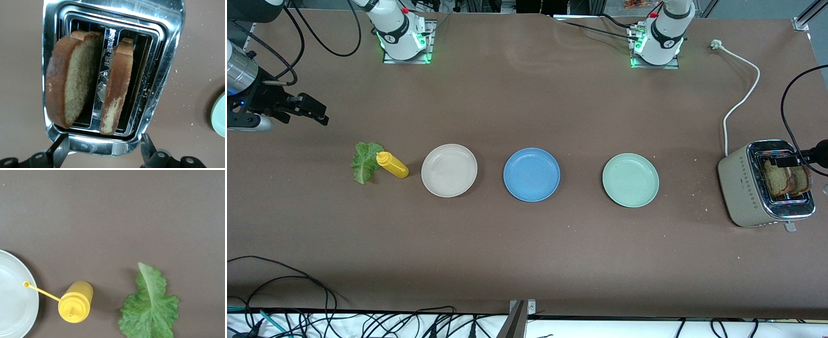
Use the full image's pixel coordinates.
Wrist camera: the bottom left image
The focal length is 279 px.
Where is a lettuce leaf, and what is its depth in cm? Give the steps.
Location: (150, 310)
Endpoints: (126, 298), (177, 317)
Size in pixels = sqrt((177 - 126)^2 + (317 - 298)^2) = 54 px
Actual size: about 10.6 cm
Depth = focal length * actual size / size in pixels = 279 * 10.6 / 54 = 54.8 cm
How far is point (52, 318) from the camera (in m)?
0.560
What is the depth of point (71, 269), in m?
0.546
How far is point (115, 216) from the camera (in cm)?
53.0
